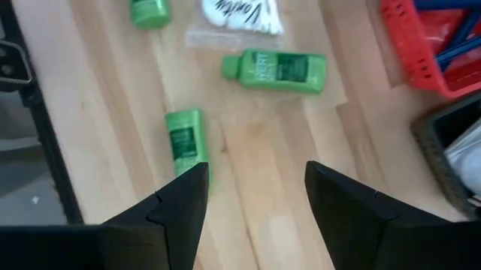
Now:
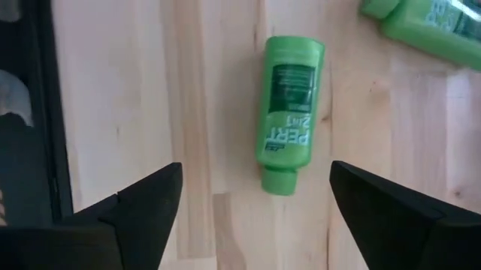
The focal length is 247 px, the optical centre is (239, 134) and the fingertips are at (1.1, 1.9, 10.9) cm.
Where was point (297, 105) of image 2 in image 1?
[187, 152]
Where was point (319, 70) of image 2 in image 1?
[200, 125]
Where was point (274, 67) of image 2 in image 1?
[170, 132]
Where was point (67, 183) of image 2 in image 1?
[78, 214]
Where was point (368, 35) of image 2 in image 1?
[237, 87]
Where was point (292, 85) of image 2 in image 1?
[182, 142]
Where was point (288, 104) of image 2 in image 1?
[182, 153]
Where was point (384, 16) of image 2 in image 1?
[235, 78]
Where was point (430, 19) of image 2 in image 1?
[258, 76]
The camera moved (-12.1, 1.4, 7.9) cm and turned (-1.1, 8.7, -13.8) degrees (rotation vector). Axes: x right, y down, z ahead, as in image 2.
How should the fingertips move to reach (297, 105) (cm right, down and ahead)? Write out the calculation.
Same point in image 1: (187, 152)
Lens distortion: small
Without the rotation = (187, 152) rotated by (1.1, -8.7, 13.8) degrees = (144, 130)
Parallax in x = 144 - 297 = -153 px
Pixels from centre = 144 - 239 = -95 px
Depth = (focal length × move right - pixels from centre × move ahead) / parallax = (247 × (-12.1) - (-95) × 7.9) / (-153) = (-2988.7 - (-750.5)) / (-153) = -2238.2 / (-153) = 14.6 cm
Right of the camera = (x - centre x) × depth / focal length = (297 - 239) × 14.6 / 247 = 3.4 cm
Down from the camera = (y - centre y) × depth / focal length = (105 - 134) × 14.6 / 247 = -1.7 cm
From the fingertips = (right, down, depth) - fingertips = (3.4, -1.7, 14.6) - (1.1, 1.9, 10.9) = (2.3, -3.6, 3.7) cm
Between the fingers? no
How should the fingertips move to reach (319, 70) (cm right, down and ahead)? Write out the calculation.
Same point in image 1: (200, 125)
Lens distortion: small
Without the rotation = (200, 125) rotated by (1.1, -8.7, 13.8) degrees = (165, 106)
Parallax in x = 165 - 319 = -154 px
Pixels from centre = 165 - 239 = -74 px
Depth = (focal length × move right - pixels from centre × move ahead) / parallax = (247 × (-12.1) - (-74) × 7.9) / (-154) = (-2988.7 - (-584.6)) / (-154) = -2404.1 / (-154) = 15.6 cm
Right of the camera = (x - centre x) × depth / focal length = (319 - 239) × 15.6 / 247 = 5.1 cm
Down from the camera = (y - centre y) × depth / focal length = (70 - 134) × 15.6 / 247 = -4.0 cm
From the fingertips = (right, down, depth) - fingertips = (5.1, -4.0, 15.6) - (1.1, 1.9, 10.9) = (4.0, -5.9, 4.7) cm
Between the fingers? no
